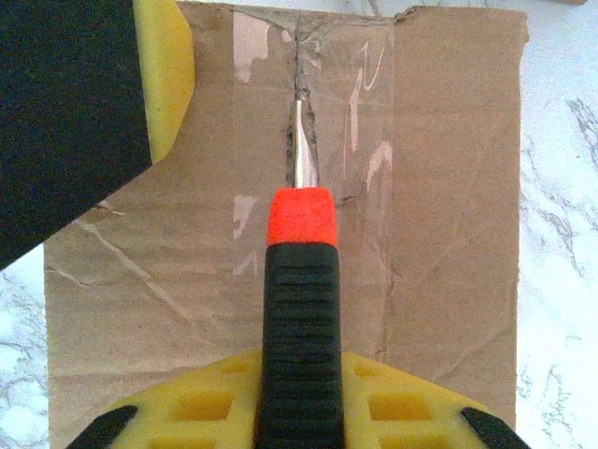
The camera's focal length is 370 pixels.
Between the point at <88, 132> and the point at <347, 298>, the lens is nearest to the point at <88, 132>.
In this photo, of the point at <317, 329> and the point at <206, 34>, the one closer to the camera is the point at <317, 329>.
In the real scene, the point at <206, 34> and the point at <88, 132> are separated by 52 mm, point to point.
